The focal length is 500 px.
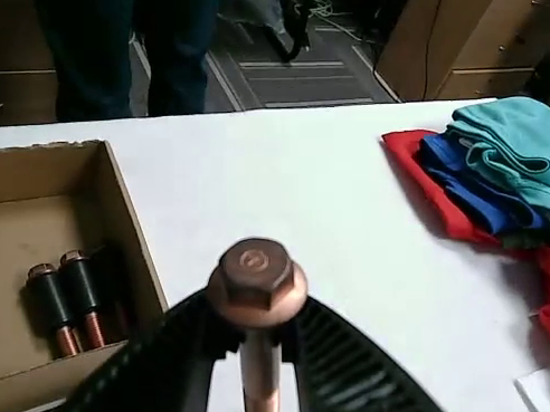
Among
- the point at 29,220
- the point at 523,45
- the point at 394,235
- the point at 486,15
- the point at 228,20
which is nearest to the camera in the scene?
the point at 29,220

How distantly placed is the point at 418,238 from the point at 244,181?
0.166 metres

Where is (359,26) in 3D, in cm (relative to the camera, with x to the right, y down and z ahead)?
(43.7, -93.1, 262.3)

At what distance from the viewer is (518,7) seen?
1826 mm

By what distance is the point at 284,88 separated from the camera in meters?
2.038

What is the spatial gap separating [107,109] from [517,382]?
0.762 meters

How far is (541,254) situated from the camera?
447 mm

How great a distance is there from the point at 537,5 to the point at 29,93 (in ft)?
5.712

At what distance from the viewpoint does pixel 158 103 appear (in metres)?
1.036

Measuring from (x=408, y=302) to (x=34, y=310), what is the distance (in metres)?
0.272

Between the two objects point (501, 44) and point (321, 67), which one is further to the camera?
point (321, 67)

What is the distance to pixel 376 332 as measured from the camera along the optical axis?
1.236ft

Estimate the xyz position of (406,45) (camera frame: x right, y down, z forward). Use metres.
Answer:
(0.560, -0.687, 2.161)

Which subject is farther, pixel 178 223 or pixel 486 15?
pixel 486 15

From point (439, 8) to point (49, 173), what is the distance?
6.342ft

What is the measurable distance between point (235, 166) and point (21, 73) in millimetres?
934

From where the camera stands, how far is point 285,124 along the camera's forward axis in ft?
1.683

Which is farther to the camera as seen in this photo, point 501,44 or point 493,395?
point 501,44

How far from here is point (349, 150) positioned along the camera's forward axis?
0.515 metres

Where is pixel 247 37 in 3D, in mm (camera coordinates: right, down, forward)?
(-120, -742, 2231)

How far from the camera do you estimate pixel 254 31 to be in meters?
2.287

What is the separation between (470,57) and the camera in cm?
194.8

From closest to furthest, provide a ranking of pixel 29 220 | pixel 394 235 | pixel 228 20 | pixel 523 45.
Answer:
pixel 29 220
pixel 394 235
pixel 523 45
pixel 228 20
